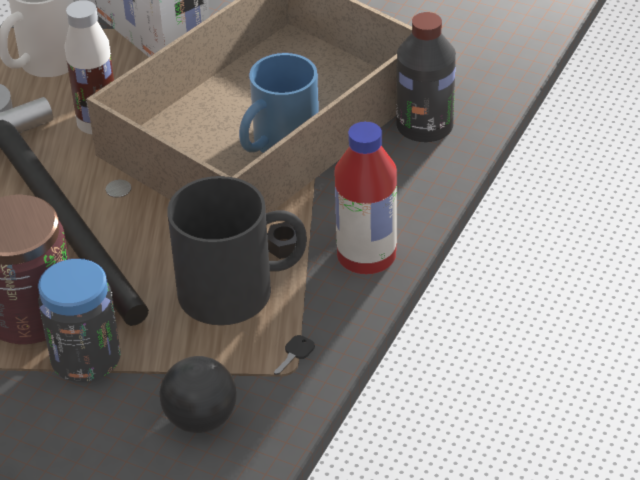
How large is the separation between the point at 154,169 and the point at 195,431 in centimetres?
33.5

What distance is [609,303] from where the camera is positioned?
2.832 metres

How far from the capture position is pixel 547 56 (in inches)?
72.95

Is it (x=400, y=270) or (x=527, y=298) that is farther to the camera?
(x=527, y=298)

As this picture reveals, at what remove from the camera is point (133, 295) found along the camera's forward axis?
156.1 cm

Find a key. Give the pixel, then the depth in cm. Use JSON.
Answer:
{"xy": [296, 351], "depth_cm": 153.3}

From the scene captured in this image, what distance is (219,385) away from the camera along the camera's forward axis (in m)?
1.437

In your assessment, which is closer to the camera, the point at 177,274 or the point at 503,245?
the point at 177,274

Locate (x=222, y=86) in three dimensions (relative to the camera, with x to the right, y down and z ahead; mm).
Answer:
(-105, -166, 1821)

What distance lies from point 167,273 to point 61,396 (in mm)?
174

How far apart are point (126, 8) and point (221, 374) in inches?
22.37

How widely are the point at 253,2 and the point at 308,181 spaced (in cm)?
24.4

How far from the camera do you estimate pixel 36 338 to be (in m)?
1.542

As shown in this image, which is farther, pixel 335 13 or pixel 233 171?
pixel 335 13

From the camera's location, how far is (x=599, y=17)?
3423 millimetres

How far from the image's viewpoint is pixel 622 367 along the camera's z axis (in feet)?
8.945

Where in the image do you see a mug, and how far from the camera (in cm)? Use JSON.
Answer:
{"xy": [279, 99], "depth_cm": 167.7}

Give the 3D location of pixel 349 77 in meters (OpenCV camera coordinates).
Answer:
(0.032, -0.176, 1.826)

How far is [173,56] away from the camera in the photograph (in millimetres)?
1766
